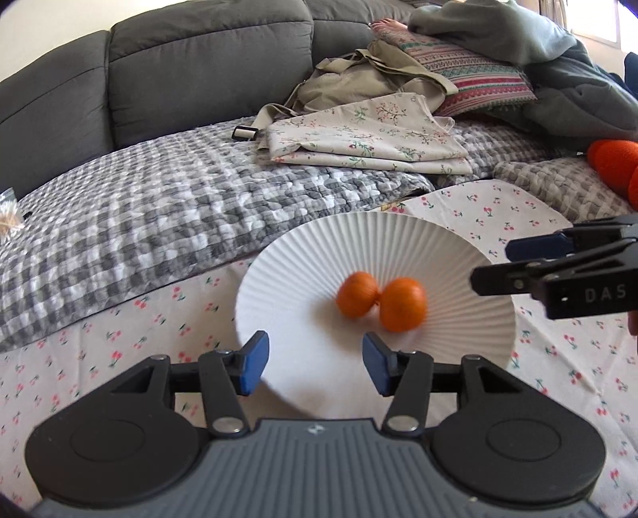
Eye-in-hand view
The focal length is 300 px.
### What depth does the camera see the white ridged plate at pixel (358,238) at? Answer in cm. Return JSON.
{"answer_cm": 28.2}

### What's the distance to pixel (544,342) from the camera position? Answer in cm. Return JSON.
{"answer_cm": 20.0}

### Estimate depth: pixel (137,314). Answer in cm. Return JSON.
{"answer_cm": 25.6}

